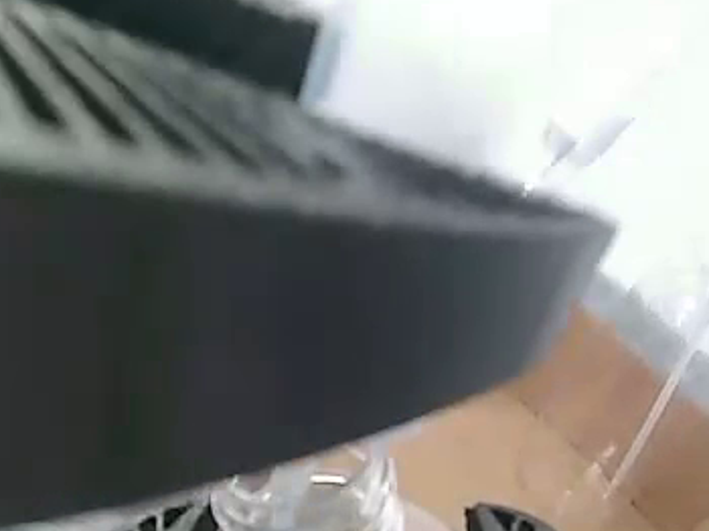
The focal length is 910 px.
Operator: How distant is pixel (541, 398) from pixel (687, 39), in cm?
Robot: Approx. 19 centimeters.
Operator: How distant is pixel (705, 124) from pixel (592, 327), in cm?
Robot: Approx. 16 centimeters.
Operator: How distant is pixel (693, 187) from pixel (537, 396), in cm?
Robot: Approx. 16 centimeters.
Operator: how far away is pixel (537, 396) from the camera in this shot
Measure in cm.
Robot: Approx. 35 centimeters.
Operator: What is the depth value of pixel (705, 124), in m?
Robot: Approx. 0.43 meters.
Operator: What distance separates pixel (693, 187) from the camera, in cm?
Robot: Approx. 44 centimeters.
